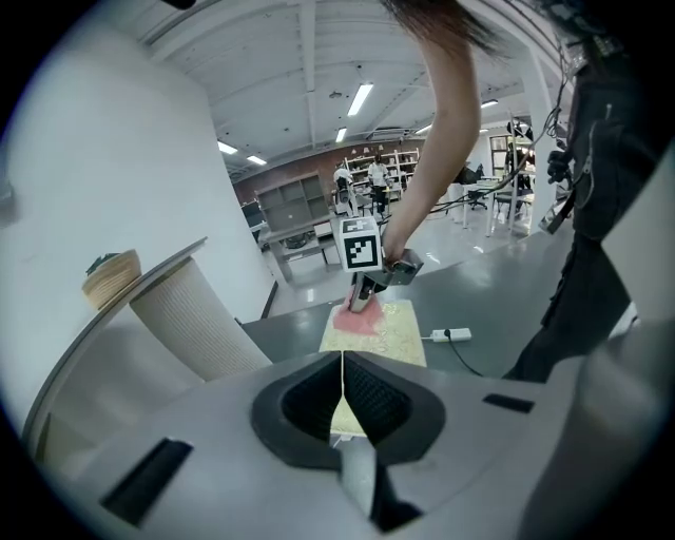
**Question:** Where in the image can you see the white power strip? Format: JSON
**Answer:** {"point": [455, 335]}

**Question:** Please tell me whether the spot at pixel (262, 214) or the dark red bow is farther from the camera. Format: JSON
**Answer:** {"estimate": null}

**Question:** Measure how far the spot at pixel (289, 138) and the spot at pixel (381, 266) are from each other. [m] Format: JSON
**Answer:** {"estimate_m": 5.44}

